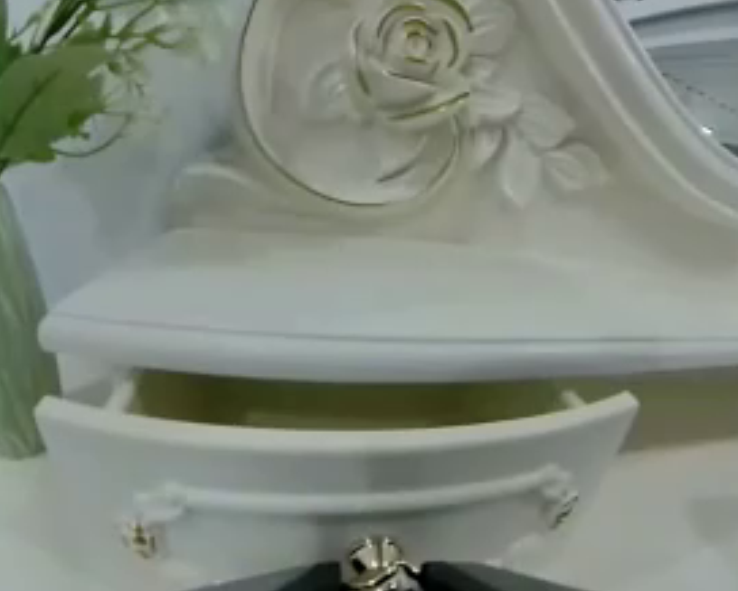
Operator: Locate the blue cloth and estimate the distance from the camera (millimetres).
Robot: This image doesn't seem to have a blue cloth in it.
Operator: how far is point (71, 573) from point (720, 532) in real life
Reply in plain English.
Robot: The distance is about 304 mm.
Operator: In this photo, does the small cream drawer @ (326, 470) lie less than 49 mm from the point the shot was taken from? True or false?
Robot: False.
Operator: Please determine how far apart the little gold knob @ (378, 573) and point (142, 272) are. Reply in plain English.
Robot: That's roughly 136 mm.
